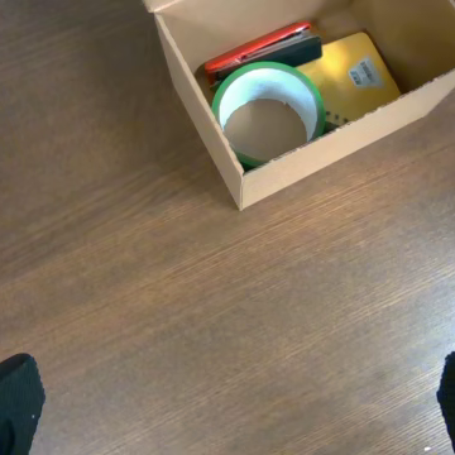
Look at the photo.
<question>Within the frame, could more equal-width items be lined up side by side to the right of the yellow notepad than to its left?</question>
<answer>no</answer>
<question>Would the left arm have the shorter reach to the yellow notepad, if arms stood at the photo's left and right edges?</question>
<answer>no</answer>
